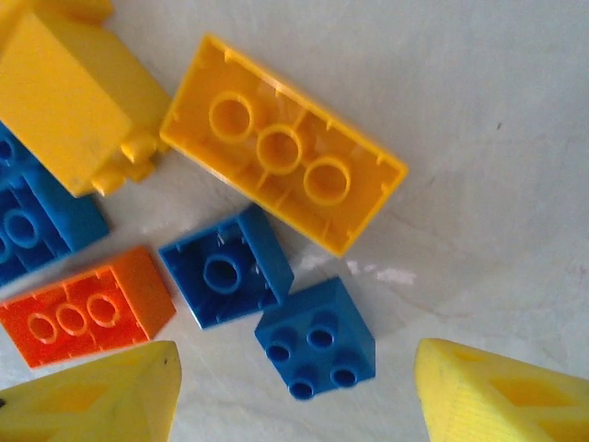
[request] If someone said the long yellow brick located at 281,152 is to the right of the orange brick located at 83,308 in this photo, would they be wrong?
[reply] no
[request] Would pushing the upturned blue brick located at 225,267 toward the orange brick located at 83,308 send it rightward in this image?
[reply] no
[request] After turning the image 90 degrees counterclockwise, is the upturned blue brick located at 225,267 above or below the blue square brick located at 316,350?
[reply] below
